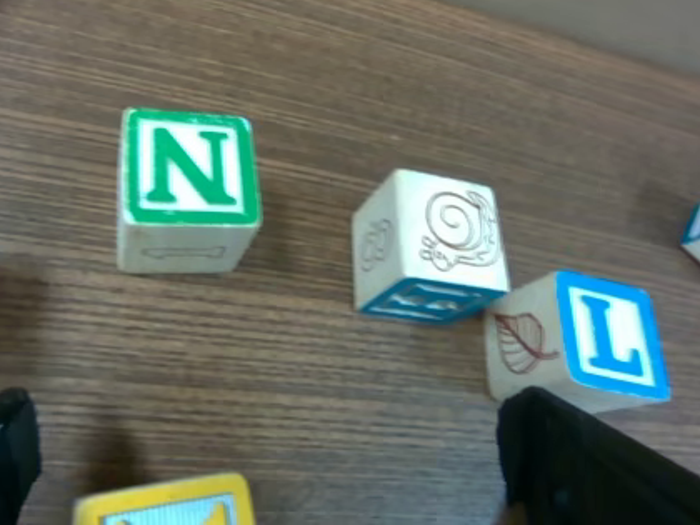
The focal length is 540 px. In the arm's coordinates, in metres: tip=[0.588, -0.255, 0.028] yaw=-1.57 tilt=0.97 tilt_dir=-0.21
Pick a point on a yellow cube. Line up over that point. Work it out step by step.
Yellow cube: pixel (204, 500)
Spot straight below the gripper: (223, 440)
Error right in the picture ~ -0.009 m
Error up in the picture ~ -0.013 m
Picture right, in the arm's axes = (cos(yaw), sin(yaw)) = (cos(-1.57), sin(-1.57)) = (0.001, -1.000)
Picture up, in the arm's axes = (-sin(yaw), cos(yaw)) = (1.000, 0.001)
Move = error right * picture right + error up * picture up = -0.009 * (0.001, -1.000) + (-0.013) * (1.000, 0.001) = (-0.013, 0.009) m
New position = tip + move = (0.588, -0.255) + (-0.013, 0.009) = (0.575, -0.246) m
Length of the move = sqrt((-0.013)**2 + 0.009**2) = 0.016 m
Lined up before the move (within 0.02 m)? 0.016 < 0.02, so yes
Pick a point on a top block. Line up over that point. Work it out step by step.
Top block: pixel (189, 202)
Spot straight below the gripper: (223, 440)
Error right in the picture ~ -0.017 m
Error up in the picture ~ 0.046 m
Picture right, in the arm's axes = (cos(yaw), sin(yaw)) = (cos(-1.57), sin(-1.57)) = (0.001, -1.000)
Picture up, in the arm's axes = (-sin(yaw), cos(yaw)) = (1.000, 0.001)
Move = error right * picture right + error up * picture up = -0.017 * (0.001, -1.000) + 0.046 * (1.000, 0.001) = (0.046, 0.017) m
New position = tip + move = (0.588, -0.255) + (0.046, 0.017) = (0.634, -0.238) m
Length of the move = sqrt(0.046**2 + 0.017**2) = 0.049 m
Lined up before the move (within 0.02 m)? 0.049 >= 0.02, so no
